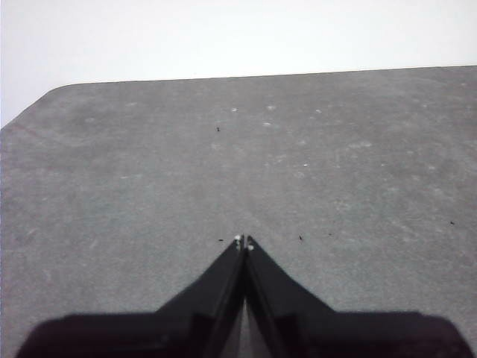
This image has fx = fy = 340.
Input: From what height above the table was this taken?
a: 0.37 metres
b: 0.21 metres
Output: b: 0.21 metres
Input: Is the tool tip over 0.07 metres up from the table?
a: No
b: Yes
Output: b: Yes
